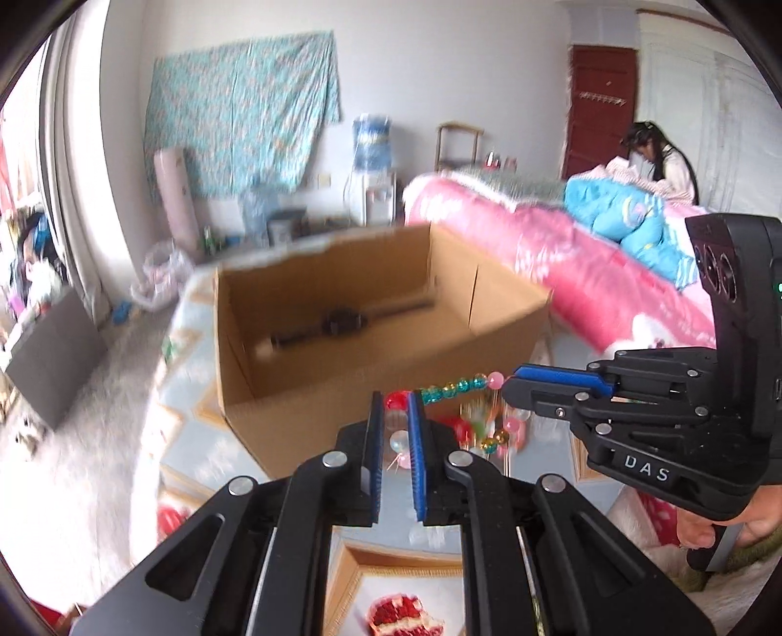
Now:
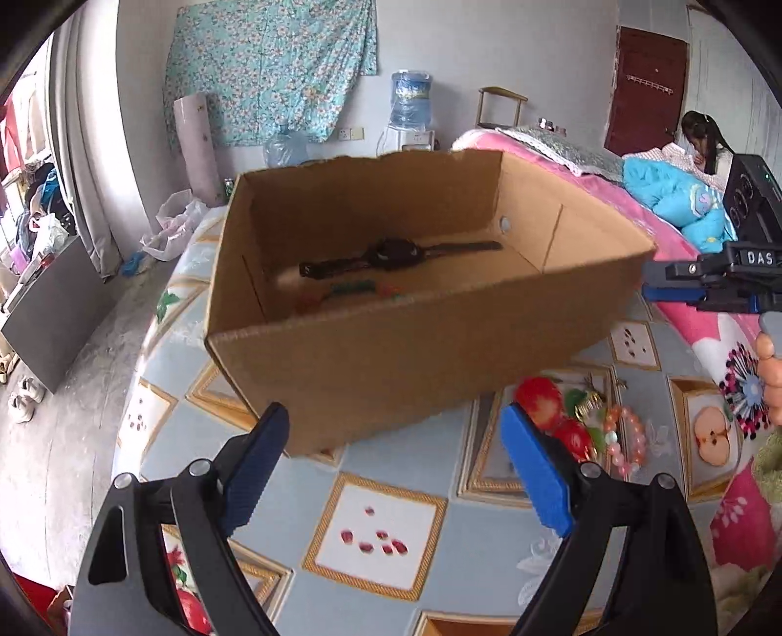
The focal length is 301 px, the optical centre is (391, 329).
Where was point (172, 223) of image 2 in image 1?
[157, 273]
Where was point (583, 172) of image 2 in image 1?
[517, 206]
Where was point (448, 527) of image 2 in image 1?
hidden
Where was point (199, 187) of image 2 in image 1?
[180, 237]
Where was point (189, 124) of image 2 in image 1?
[169, 178]
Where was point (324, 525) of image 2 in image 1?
hidden
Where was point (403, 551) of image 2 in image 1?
hidden
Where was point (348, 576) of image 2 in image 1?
hidden
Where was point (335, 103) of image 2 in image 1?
[302, 153]
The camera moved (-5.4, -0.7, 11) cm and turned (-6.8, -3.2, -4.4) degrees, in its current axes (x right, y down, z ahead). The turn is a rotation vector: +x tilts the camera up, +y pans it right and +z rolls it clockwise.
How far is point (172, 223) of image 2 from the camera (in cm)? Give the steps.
Same point in image 1: (157, 273)
Lens distortion: too large to triangulate
Depth by eye ≈ 111.8 cm
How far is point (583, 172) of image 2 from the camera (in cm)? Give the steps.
Same point in image 1: (517, 206)
Lens distortion: too large to triangulate
Depth by eye ≈ 56.7 cm
